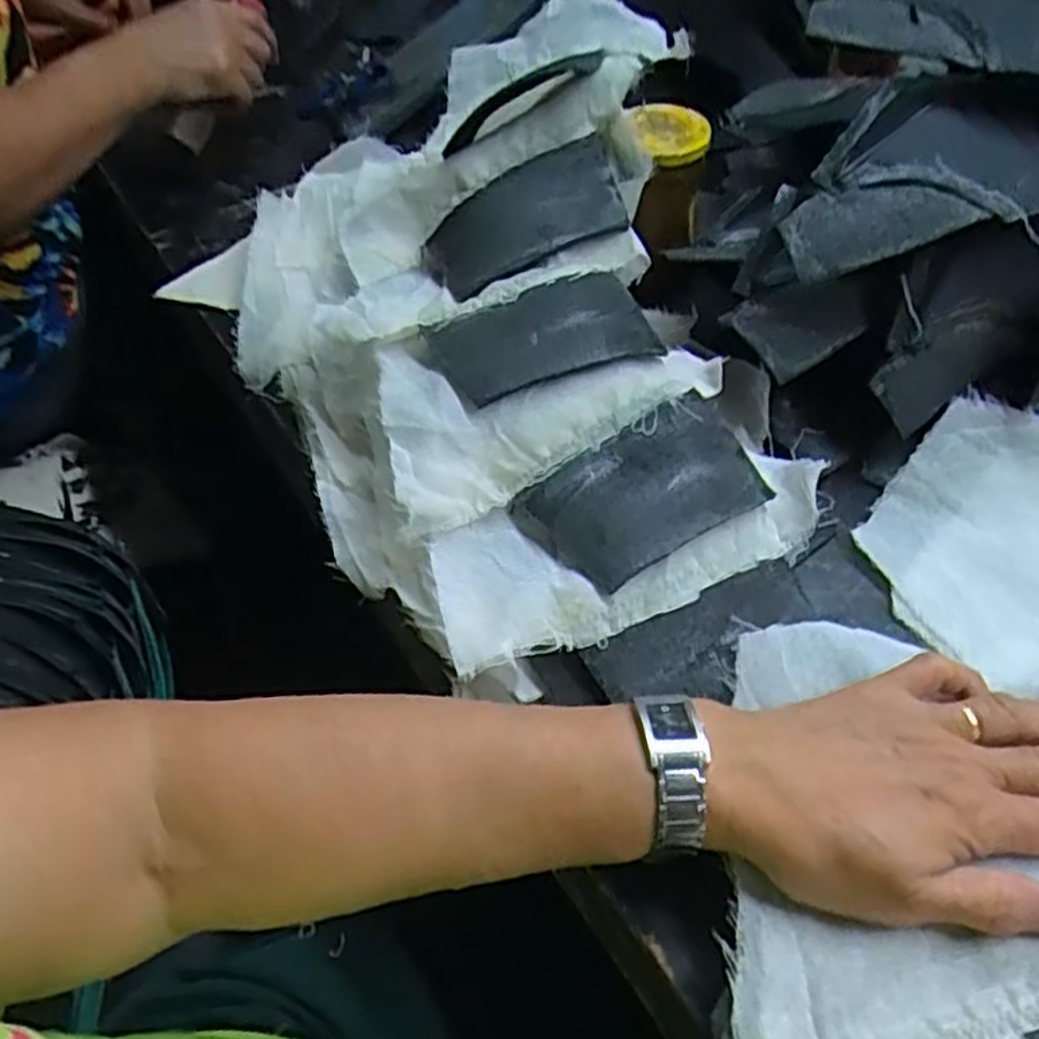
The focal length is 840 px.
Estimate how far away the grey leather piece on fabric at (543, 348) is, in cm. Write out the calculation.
Edge pixels: (437, 368), (641, 308)
True span: about 10.7 cm
Apparent span = sqrt((641 - 437)^2 + (368 - 308)^2) = 213 px
Depth = focal length * true span / apparent span = 840 * 10.7 / 213 = 42.2 cm
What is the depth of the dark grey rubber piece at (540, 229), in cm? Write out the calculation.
Edge pixels: (424, 262), (615, 179)
True span: about 11.5 cm
Apparent span = sqrt((615 - 424)^2 + (262 - 179)^2) = 208 px
Depth = focal length * true span / apparent span = 840 * 11.5 / 208 = 46.4 cm
